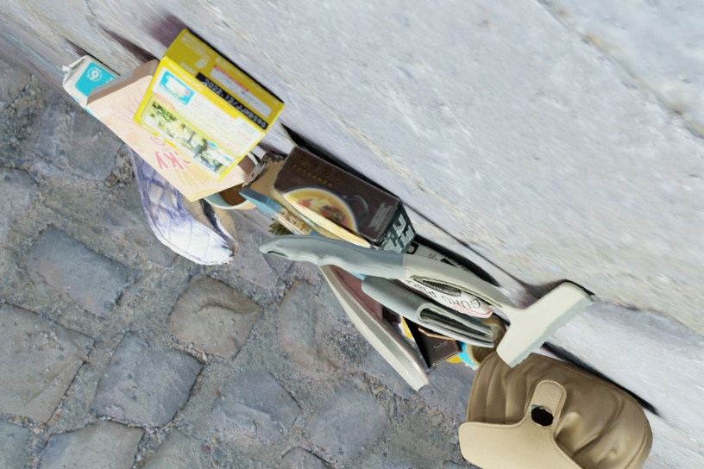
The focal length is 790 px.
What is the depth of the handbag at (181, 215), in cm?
104.0
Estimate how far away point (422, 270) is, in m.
0.627
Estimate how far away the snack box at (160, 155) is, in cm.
81.5
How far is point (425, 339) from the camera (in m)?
0.932
